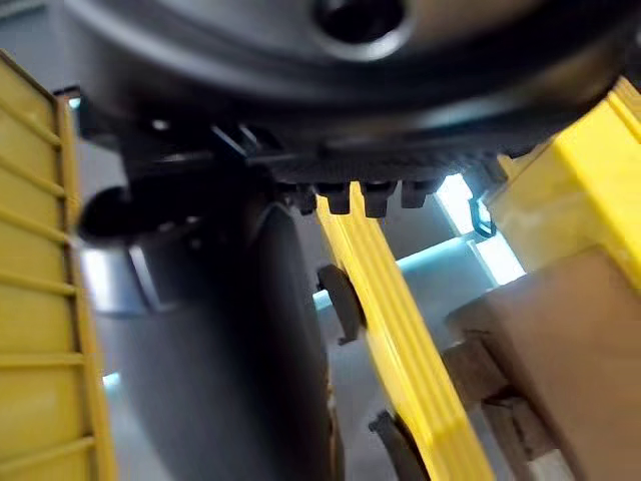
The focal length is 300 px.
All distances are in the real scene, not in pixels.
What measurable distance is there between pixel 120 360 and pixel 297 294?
0.106 ft

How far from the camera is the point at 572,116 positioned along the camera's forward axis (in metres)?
0.052

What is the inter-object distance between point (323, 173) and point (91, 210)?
4.8 centimetres

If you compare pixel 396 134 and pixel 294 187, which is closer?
pixel 396 134

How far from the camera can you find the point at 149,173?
0.202ft

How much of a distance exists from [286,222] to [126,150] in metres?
0.036

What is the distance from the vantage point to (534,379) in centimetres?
52.7

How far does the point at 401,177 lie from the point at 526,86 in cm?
3.2

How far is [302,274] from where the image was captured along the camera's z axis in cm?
7.0

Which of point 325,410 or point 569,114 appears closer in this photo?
point 569,114

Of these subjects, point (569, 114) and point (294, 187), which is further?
point (294, 187)

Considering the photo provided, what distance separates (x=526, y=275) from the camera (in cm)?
58.3

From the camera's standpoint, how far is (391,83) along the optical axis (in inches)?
1.79

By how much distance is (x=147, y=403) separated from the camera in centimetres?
5.3

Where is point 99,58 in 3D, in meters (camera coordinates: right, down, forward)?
(-0.035, -0.029, 0.046)

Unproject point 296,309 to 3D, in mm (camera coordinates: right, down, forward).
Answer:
(-6, 13, 64)

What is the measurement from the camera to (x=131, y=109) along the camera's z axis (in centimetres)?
5.3

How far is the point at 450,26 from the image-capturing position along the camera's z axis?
0.040 m

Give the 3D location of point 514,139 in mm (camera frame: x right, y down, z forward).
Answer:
(32, -18, 52)

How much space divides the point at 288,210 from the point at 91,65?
4.3cm

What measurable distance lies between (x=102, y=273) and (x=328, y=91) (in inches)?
1.75
